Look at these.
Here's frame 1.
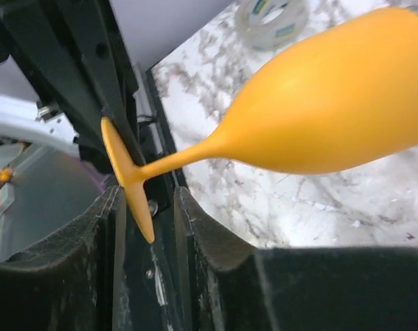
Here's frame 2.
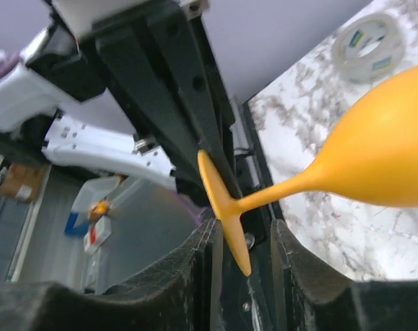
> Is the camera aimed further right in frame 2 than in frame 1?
No.
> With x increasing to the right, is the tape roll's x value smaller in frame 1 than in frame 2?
Yes.
